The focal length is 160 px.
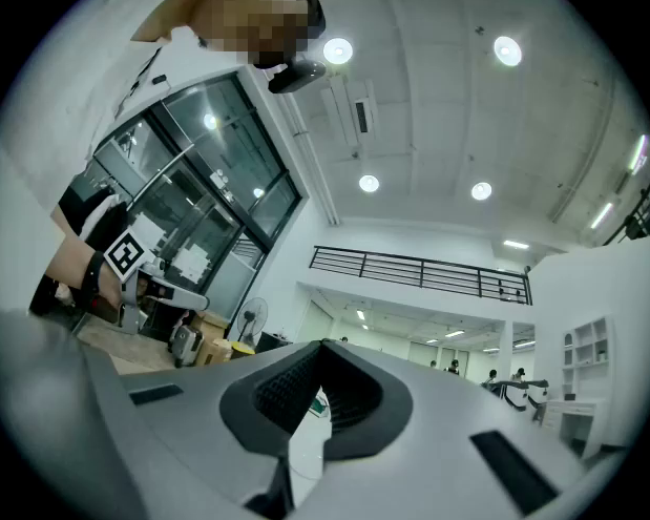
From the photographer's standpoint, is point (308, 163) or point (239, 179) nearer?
point (239, 179)

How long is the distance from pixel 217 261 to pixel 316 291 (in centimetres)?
298.6

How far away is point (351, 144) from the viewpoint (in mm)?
3142

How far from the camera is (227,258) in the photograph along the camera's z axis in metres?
2.602

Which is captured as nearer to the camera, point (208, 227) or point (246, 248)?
point (208, 227)

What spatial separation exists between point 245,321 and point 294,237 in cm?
216.6

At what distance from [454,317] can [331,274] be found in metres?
3.137

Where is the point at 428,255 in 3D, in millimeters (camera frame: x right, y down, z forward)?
(2602, -113, 3540)

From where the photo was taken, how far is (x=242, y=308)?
9.208 feet

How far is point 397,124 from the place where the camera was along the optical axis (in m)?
2.879

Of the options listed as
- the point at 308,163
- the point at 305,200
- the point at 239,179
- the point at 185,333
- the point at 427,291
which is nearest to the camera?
the point at 185,333

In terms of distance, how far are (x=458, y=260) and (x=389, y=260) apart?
1786 millimetres

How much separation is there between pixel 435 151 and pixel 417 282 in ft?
10.840

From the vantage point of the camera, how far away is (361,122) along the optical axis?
232.4 cm

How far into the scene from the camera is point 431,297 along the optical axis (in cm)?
290.2

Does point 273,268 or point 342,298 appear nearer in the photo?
point 273,268

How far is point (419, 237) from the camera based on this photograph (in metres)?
3.909

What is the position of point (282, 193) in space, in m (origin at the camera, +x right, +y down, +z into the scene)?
(-1.039, -1.642, 3.686)

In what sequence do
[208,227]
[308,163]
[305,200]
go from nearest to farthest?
[208,227], [308,163], [305,200]

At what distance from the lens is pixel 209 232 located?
2202 millimetres

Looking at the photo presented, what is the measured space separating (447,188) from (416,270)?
266.4cm

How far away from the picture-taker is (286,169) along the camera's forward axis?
3529 millimetres

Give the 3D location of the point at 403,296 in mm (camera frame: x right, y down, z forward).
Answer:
(1676, 780, 3109)
